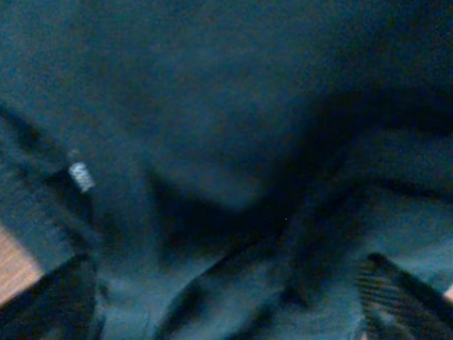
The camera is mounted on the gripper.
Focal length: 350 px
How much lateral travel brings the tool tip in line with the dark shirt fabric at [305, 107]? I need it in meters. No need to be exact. Right: 0.03 m.
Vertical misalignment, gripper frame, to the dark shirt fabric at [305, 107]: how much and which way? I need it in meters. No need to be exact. Up: 0.03 m.
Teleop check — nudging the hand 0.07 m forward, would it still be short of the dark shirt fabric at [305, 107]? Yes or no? No.
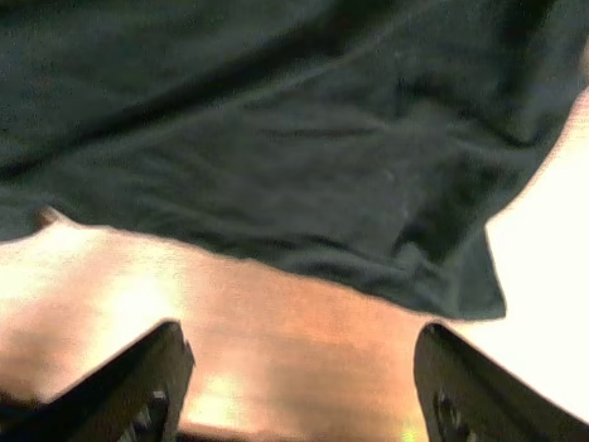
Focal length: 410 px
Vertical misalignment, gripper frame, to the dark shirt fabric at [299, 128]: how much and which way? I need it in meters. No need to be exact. Up: 0.02 m.
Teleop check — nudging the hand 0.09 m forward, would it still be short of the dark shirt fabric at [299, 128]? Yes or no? Yes.
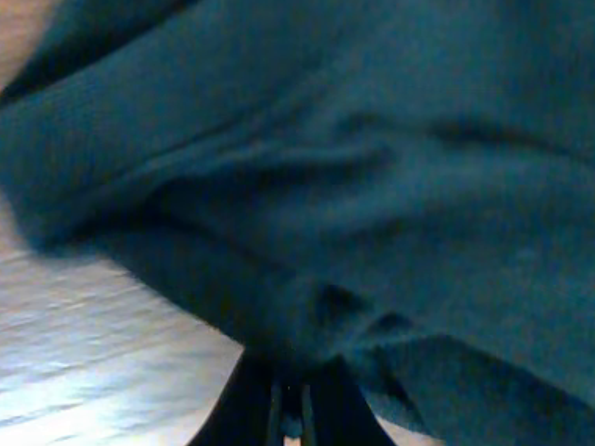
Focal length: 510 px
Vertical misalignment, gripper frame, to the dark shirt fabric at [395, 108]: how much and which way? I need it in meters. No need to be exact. Up: 0.04 m.
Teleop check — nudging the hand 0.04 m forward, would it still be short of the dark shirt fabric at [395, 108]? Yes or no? No.
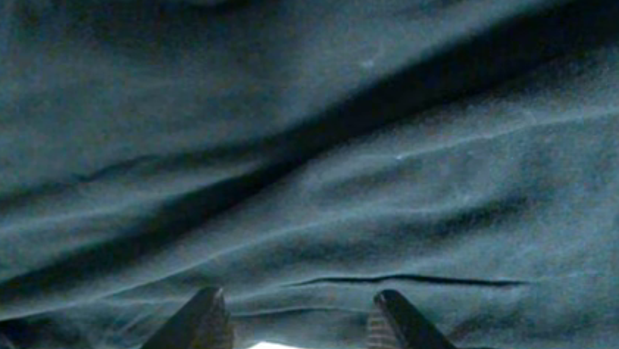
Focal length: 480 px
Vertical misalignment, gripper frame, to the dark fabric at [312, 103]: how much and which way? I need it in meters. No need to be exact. Up: 0.03 m.
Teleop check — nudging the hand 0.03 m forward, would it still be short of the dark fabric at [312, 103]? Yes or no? Yes.
